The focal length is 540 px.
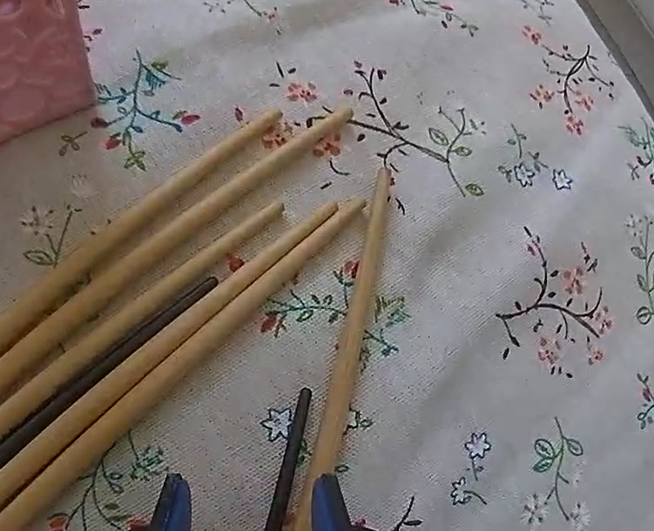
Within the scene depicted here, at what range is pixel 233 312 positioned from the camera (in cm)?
14.1

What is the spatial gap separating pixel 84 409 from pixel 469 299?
0.118 metres

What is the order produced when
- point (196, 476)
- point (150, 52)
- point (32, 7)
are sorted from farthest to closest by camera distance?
1. point (150, 52)
2. point (196, 476)
3. point (32, 7)

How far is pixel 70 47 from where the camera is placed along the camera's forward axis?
0.395ft

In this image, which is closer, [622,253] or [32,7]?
[32,7]

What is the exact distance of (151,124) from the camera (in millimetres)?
152

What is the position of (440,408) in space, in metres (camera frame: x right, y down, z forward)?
(0.034, 0.041, 0.154)

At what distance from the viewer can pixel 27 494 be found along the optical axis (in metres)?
0.111

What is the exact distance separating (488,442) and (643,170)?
14.7 cm

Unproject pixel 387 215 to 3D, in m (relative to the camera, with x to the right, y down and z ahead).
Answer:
(0.019, -0.016, 0.166)

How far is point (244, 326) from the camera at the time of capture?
144 millimetres

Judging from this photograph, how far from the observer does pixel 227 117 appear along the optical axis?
159 mm

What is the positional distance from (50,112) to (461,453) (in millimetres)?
159

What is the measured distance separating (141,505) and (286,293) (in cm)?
7.0

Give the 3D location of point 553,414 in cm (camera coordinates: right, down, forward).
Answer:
(7.8, 4.7, 16.6)

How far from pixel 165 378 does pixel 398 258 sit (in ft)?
0.252

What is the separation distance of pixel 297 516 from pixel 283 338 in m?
0.049

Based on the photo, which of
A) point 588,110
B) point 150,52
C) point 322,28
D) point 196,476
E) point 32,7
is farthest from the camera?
point 588,110

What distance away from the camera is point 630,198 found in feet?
0.663

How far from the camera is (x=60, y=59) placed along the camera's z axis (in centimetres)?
12.2

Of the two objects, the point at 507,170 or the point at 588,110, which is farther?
the point at 588,110

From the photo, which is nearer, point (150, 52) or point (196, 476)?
point (196, 476)

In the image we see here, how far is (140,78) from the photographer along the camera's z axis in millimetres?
156
